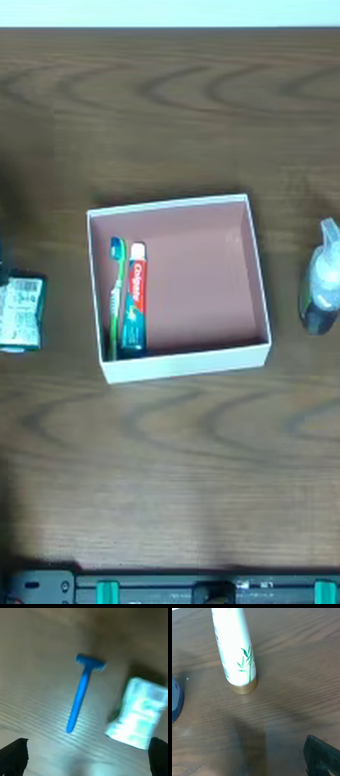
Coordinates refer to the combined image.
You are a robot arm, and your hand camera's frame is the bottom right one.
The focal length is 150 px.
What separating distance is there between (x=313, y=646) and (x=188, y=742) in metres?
0.277

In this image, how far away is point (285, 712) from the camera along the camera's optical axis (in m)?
0.229

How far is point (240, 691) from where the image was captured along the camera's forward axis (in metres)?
0.246

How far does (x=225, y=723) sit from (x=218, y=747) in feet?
0.120

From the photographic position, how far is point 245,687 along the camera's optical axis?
9.35 inches

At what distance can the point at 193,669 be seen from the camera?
0.299 m

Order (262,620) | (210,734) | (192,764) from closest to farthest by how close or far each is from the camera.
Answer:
1. (192,764)
2. (210,734)
3. (262,620)

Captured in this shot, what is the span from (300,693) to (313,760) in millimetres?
162

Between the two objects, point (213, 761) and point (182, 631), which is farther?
point (182, 631)

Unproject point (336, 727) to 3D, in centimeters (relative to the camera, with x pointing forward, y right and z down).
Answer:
(21.2, 10.0, 4.5)

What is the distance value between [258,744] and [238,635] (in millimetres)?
140

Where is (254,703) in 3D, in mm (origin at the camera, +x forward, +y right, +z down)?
(241, -4, 18)

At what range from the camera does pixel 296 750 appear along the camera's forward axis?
0.198 metres

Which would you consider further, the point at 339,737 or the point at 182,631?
the point at 182,631

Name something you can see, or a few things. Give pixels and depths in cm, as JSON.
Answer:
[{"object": "tube", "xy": [235, 650], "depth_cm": 18.1}]

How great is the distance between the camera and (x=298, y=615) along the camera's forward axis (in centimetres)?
37.2

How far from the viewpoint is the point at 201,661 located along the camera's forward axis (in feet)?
1.025

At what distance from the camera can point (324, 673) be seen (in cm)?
26.5
